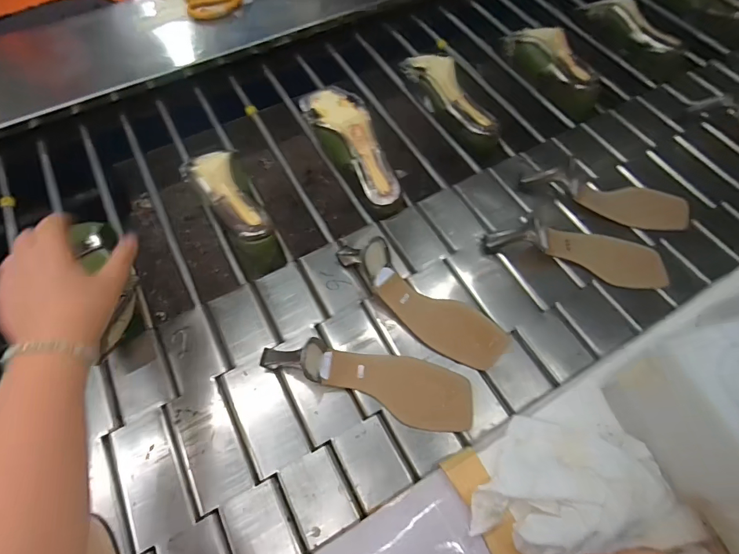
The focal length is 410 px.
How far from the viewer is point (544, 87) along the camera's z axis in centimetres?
70.5

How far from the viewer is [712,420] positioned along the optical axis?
30.1cm

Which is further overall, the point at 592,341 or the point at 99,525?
the point at 592,341

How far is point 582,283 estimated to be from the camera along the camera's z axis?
53.3 cm

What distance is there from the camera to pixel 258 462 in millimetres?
429

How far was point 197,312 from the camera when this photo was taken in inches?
20.02

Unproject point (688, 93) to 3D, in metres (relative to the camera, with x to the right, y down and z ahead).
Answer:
(0.577, -0.332, 0.735)

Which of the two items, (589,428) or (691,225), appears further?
(691,225)

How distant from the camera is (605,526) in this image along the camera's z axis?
0.32 m

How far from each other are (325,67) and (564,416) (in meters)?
0.68

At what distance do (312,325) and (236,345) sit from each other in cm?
9.4

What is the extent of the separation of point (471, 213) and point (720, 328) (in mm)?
319

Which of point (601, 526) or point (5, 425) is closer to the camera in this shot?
point (5, 425)

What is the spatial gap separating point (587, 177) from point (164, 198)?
2.493 ft

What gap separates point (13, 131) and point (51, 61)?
0.18 m

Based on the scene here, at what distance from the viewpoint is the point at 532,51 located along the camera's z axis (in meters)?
0.70

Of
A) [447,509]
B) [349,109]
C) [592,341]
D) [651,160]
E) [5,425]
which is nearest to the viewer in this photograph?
[5,425]

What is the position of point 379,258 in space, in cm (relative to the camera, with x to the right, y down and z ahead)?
(1.2, -2.2, 49.2)

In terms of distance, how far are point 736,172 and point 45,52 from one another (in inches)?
46.26

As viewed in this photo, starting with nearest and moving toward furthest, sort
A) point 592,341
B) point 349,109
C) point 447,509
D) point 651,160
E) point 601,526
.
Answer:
point 601,526 < point 447,509 < point 592,341 < point 349,109 < point 651,160

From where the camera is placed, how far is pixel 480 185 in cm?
60.9

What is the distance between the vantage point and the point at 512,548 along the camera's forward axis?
0.34 m

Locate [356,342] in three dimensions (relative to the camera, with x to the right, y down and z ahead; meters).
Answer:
(-0.017, 0.080, 0.500)
